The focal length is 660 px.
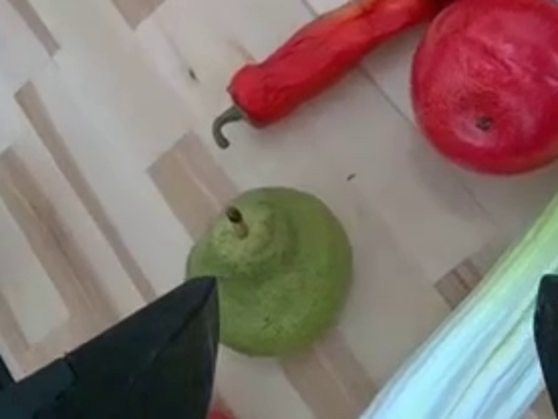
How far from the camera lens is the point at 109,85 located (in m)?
0.400

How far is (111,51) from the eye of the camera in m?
0.402

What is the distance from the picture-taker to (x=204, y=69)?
0.379m

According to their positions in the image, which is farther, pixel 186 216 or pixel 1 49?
pixel 1 49

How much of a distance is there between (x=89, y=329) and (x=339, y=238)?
16.9 cm

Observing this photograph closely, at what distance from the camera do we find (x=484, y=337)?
0.279 m

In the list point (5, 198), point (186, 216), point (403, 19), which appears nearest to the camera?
point (403, 19)

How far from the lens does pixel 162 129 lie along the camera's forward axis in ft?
1.264

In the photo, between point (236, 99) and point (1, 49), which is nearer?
point (236, 99)

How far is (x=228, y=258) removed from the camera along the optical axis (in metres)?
0.266

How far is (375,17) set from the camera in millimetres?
320

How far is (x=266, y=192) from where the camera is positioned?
31.6 cm

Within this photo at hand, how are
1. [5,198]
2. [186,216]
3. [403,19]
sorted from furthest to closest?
1. [5,198]
2. [186,216]
3. [403,19]

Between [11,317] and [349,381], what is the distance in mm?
212

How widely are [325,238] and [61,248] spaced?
18.2 cm

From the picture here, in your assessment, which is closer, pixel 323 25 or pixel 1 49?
pixel 323 25

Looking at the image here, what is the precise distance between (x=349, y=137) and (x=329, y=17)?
0.207ft

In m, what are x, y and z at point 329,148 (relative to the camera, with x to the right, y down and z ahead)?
(0.027, -0.033, 0.350)

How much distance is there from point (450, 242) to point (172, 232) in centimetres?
15.5

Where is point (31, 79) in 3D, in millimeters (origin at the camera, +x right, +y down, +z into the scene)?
(-155, -82, 420)

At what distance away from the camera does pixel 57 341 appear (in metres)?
0.397

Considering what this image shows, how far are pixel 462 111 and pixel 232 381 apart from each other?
0.191m

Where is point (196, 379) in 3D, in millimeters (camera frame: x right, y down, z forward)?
(-12, 24, 95)
